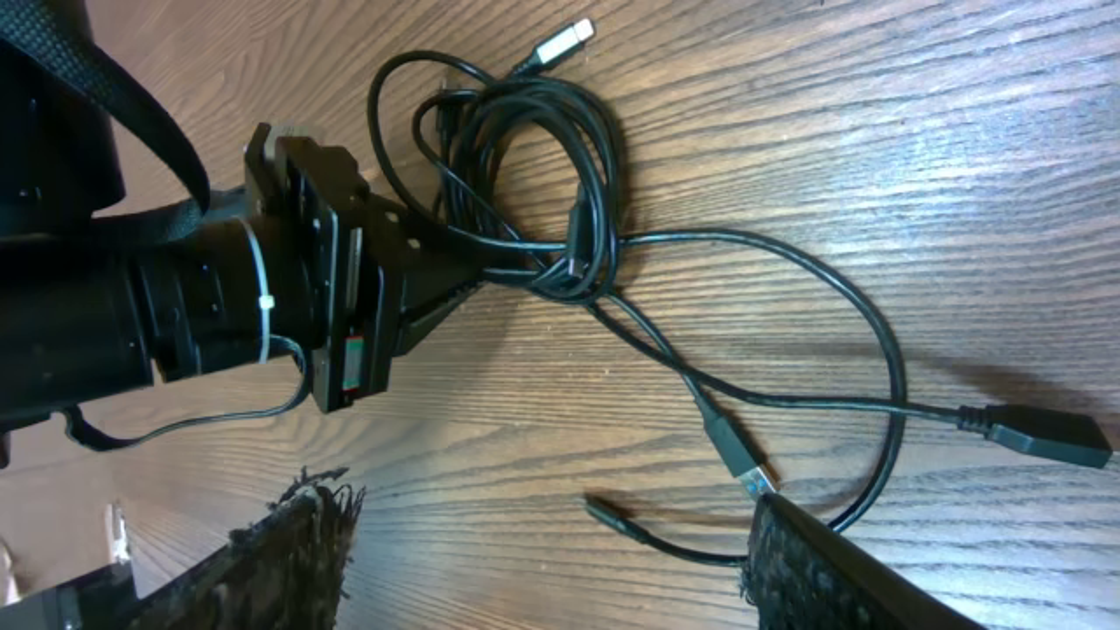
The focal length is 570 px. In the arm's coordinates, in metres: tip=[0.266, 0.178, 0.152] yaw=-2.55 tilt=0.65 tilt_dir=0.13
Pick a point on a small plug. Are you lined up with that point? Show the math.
Small plug: pixel (1059, 436)
Spot straight below the gripper: (784, 347)
Gap right in the picture ≈ 0.083 m
Gap up in the picture ≈ -0.013 m
Picture right, in the arm's axes = (cos(yaw), sin(yaw)) = (cos(-2.55), sin(-2.55)) = (-0.830, -0.558)
Picture up, in the arm's axes = (-sin(yaw), cos(yaw)) = (0.558, -0.830)
Move = gap right * picture right + gap up * picture up = 0.083 * (-0.830, -0.558) + (-0.013) * (0.558, -0.830) = (-0.076, -0.036) m
New position = tip + move = (0.266, 0.178) + (-0.076, -0.036) = (0.190, 0.142) m
Length of the move = sqrt((-0.076)^2 + (-0.036)^2) = 0.084 m
Lined up (within 0.02 m)? 0.084 >= 0.02, so no
